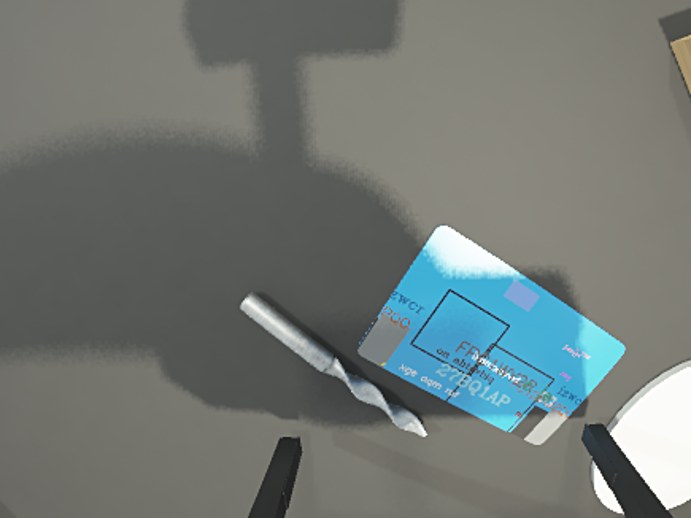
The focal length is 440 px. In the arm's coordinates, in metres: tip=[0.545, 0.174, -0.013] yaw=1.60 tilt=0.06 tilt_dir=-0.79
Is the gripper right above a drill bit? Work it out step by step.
Drill bit: pixel (324, 361)
Going straight down, the gripper lands at: (444, 419)
Error right in the image ≈ -0.041 m
Error up in the image ≈ 0.030 m
Image right, in the arm's axes = (cos(yaw), sin(yaw)) = (cos(1.60), sin(1.60)) = (-0.029, 1.000)
Image up, in the arm's axes = (-sin(yaw), cos(yaw)) = (-1.000, -0.029)
Move = error right · image right + error up · image up = -0.041 · (-0.029, 1.000) + 0.030 · (-1.000, -0.029) = (-0.029, -0.042) m
New position = tip + move = (0.545, 0.174) + (-0.029, -0.042) = (0.516, 0.132) m
Length of the move = √((-0.029)² + (-0.042)²) = 0.051 m
Lined up (within 0.02 m)? 0.051 ≥ 0.02, so no
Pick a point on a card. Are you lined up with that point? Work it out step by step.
Card: pixel (488, 339)
Going straight down, the gripper lands at: (444, 419)
Error right in the image ≈ 0.014 m
Error up in the image ≈ 0.036 m
Image right, in the arm's axes = (cos(yaw), sin(yaw)) = (cos(1.60), sin(1.60)) = (-0.029, 1.000)
Image up, in the arm's axes = (-sin(yaw), cos(yaw)) = (-1.000, -0.029)
Move = error right · image right + error up · image up = 0.014 · (-0.029, 1.000) + 0.036 · (-1.000, -0.029) = (-0.036, 0.013) m
New position = tip + move = (0.545, 0.174) + (-0.036, 0.013) = (0.509, 0.187) m
Length of the move = √((-0.036)² + 0.013²) = 0.038 m
Lined up (within 0.02 m)? 0.038 ≥ 0.02, so no
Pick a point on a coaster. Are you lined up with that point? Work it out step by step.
Coaster: pixel (685, 428)
Going straight down, the gripper lands at: (444, 419)
Error right in the image ≈ 0.111 m
Error up in the image ≈ -0.012 m
Image right, in the arm's axes = (cos(yaw), sin(yaw)) = (cos(1.60), sin(1.60)) = (-0.029, 1.000)
Image up, in the arm's axes = (-sin(yaw), cos(yaw)) = (-1.000, -0.029)
Move = error right · image right + error up · image up = 0.111 · (-0.029, 1.000) + (-0.012) · (-1.000, -0.029) = (0.009, 0.111) m
New position = tip + move = (0.545, 0.174) + (0.009, 0.111) = (0.554, 0.285) m
Length of the move = √(0.009² + 0.111²) = 0.111 m
Lined up (within 0.02 m)? 0.111 ≥ 0.02, so no
